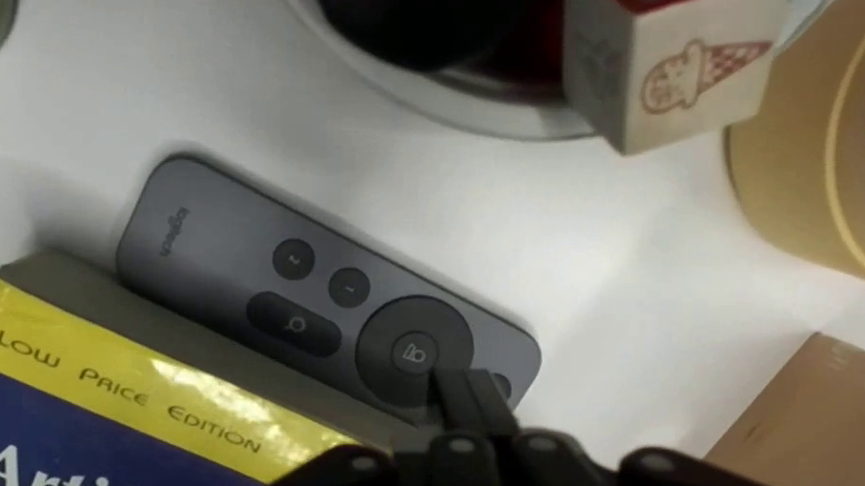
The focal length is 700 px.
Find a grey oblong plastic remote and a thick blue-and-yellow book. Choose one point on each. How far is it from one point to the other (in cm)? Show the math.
Grey oblong plastic remote: pixel (322, 290), depth ≈ 22.2 cm
Thick blue-and-yellow book: pixel (84, 445), depth ≈ 19.4 cm
Offset in the image plane ≈ 8.0 cm
Depth offset = 22.2 − 19.4 = 2.8 cm
Total distance = √(offset in the image plane² + depth offset²) = √(8.0² + 2.8²) = 8.5 cm
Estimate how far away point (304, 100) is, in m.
0.209
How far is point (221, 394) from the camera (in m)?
0.192
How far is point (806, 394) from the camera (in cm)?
23.4
